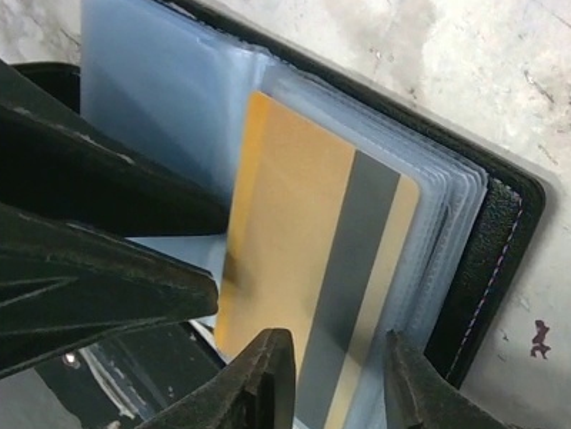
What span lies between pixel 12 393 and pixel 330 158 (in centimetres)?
32.6

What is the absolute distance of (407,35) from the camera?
137 mm

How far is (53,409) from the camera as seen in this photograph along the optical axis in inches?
13.67

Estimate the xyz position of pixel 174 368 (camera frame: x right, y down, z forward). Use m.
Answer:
(-0.044, 0.062, 0.250)

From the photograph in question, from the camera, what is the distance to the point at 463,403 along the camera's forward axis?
0.092 metres

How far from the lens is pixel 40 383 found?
13.82 inches

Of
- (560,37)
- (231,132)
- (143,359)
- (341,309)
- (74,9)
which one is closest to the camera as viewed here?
(560,37)

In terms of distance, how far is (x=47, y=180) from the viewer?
0.180 metres

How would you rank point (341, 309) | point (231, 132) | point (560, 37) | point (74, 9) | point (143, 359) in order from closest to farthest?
point (560, 37)
point (341, 309)
point (231, 132)
point (74, 9)
point (143, 359)

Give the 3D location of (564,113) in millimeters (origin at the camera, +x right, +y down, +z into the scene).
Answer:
(54, -20, 116)

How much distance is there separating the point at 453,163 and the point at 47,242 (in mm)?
94

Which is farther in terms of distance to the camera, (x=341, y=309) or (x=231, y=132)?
(x=231, y=132)

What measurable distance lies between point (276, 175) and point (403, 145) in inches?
1.46

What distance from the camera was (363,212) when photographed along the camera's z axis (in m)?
0.140

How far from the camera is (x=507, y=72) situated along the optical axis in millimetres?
123

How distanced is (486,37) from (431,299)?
0.058 metres

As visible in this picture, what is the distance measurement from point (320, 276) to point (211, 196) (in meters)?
0.047

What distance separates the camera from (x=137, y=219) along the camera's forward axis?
0.189m

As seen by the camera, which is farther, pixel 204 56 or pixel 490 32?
pixel 204 56

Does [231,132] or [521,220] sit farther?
[231,132]

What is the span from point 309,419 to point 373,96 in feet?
0.301

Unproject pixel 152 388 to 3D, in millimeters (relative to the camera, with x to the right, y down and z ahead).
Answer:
(-56, 74, 267)

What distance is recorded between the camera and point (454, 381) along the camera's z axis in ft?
0.481
